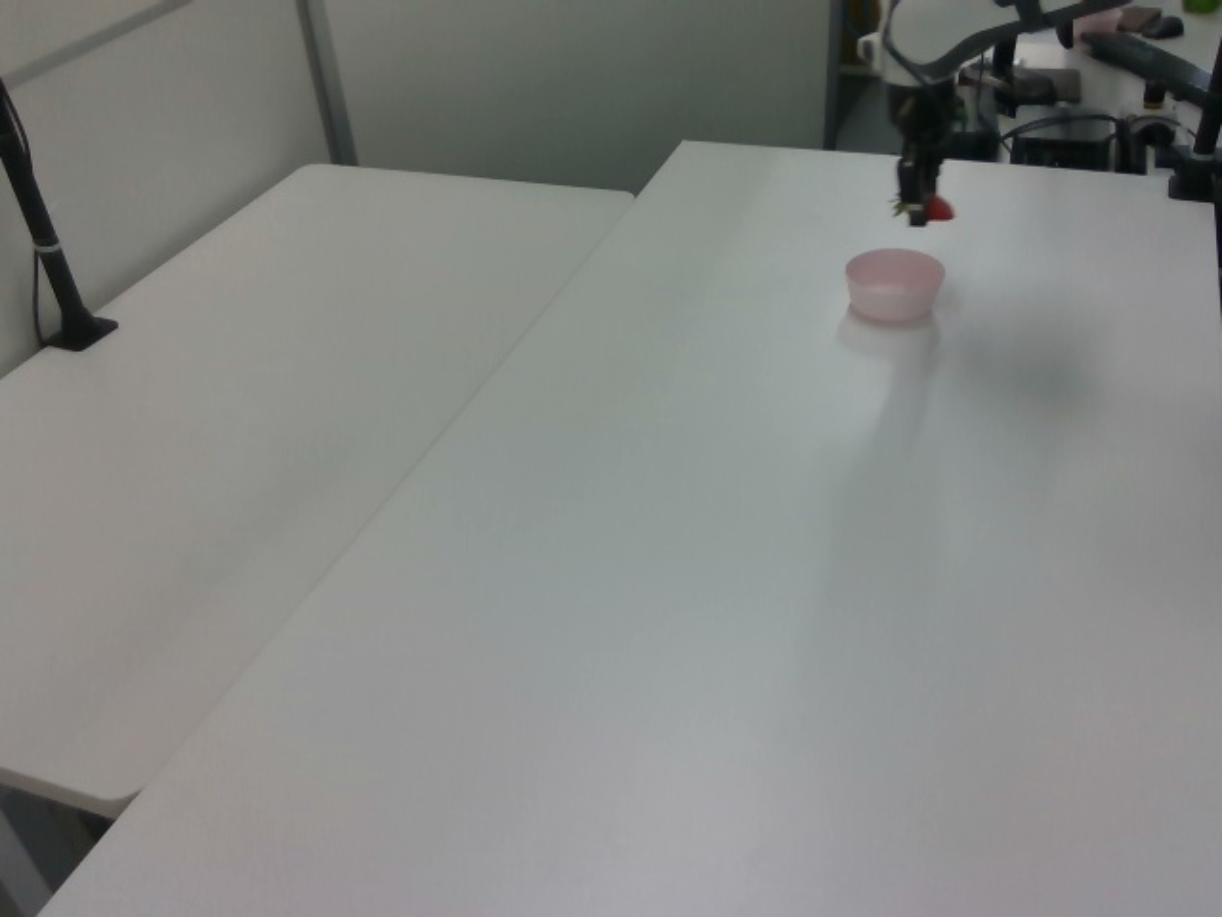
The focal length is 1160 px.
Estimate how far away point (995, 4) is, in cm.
105.8
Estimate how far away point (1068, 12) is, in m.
1.02
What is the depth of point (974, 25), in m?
1.08
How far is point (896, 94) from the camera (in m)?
1.29
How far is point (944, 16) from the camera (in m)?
1.09
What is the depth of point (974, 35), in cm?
108.7
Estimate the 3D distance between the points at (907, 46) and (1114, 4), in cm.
19.3
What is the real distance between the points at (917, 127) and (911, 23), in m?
0.20
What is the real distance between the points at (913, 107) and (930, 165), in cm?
7.8
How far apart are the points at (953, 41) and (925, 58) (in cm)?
3.4
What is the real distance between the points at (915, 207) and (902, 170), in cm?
7.1
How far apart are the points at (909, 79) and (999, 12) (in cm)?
20.3
